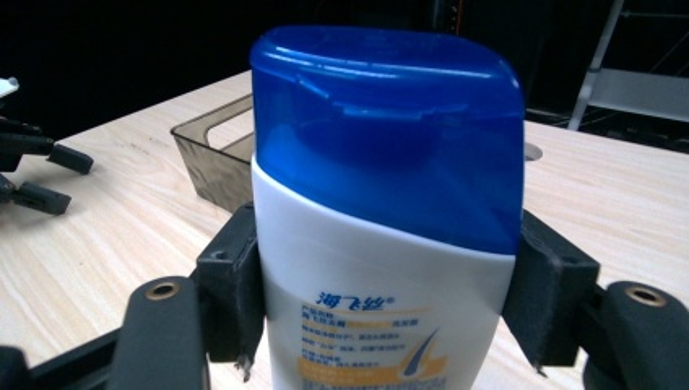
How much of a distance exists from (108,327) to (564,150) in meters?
0.480

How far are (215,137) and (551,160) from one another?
424 millimetres

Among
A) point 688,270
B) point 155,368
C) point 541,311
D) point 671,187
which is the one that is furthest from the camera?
point 671,187

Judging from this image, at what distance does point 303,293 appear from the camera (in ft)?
0.233

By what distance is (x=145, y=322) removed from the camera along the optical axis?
5.6cm

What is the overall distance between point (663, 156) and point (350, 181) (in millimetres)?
476

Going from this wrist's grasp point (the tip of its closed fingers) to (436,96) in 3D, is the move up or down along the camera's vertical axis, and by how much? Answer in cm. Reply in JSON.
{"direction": "up", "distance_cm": 2.2}

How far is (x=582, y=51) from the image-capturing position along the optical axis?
5.146ft

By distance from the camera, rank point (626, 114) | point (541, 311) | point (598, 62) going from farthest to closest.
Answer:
point (626, 114), point (598, 62), point (541, 311)

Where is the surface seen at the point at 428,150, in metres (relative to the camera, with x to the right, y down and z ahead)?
(0.014, -0.007, 0.059)

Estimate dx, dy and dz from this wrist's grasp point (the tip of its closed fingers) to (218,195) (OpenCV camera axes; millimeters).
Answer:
(-132, -5, 235)

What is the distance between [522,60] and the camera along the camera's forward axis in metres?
1.301

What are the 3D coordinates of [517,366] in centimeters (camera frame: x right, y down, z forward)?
(10.6, 10.5, 21.4)

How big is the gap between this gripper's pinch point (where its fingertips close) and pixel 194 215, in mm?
292

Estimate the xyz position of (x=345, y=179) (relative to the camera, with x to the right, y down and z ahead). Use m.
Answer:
(0.000, -0.003, 0.061)

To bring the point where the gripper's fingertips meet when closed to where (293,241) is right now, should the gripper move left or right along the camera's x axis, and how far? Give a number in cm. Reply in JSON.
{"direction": "left", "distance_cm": 1.8}

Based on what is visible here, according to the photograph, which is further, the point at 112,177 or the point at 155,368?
the point at 112,177

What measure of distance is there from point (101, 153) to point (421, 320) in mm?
541

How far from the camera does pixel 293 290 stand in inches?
2.84

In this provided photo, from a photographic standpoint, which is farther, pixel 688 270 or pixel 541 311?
pixel 688 270

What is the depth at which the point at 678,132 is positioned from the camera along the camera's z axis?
4.979 ft

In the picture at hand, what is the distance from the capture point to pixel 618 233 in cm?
29.7

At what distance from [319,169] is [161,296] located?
3.7 centimetres

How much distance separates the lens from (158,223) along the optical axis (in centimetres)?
34.9

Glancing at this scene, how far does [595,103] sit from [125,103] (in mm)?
1615

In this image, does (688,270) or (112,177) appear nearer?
(688,270)

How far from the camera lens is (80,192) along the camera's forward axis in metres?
0.404
